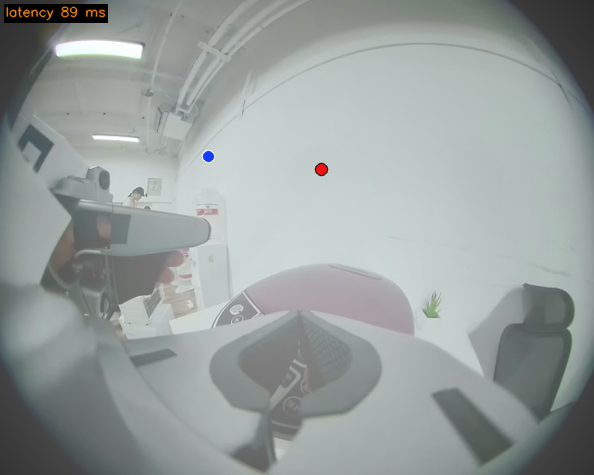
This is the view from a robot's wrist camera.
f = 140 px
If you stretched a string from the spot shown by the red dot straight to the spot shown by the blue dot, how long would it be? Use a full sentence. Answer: The straight-line distance between the spot shown by the red dot and the spot shown by the blue dot is 1864 millimeters.
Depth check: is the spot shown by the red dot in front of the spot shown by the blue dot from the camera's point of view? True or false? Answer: True
